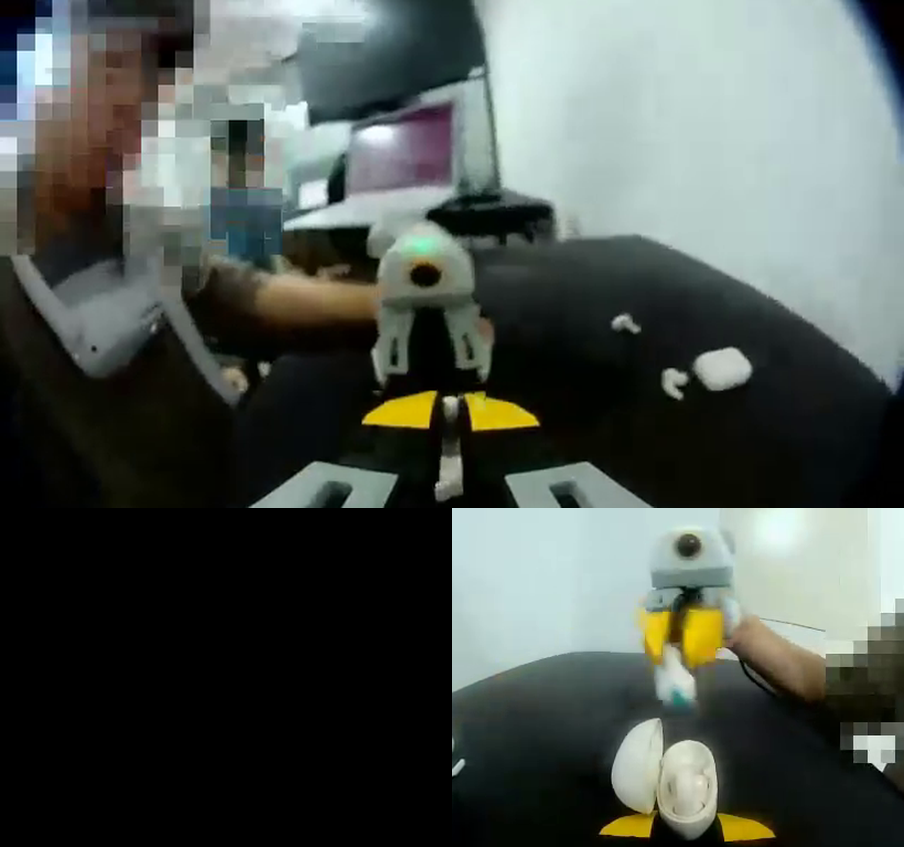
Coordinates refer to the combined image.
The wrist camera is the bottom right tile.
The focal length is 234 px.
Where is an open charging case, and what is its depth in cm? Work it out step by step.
Pixel: (686, 789)
Edge pixels: (618, 748), (716, 803)
Apparent size = sqrt((716 - 618)^2 + (803 - 748)^2) = 112 px
Real size: about 4.8 cm
Distance from the camera = focal length * real size / apparent size = 234 * 4.8 / 112 = 10.0 cm
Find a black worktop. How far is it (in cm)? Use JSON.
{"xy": [526, 768], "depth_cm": 14.5}
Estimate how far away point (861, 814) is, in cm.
11.4
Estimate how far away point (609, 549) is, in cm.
63.7
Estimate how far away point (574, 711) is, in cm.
25.5
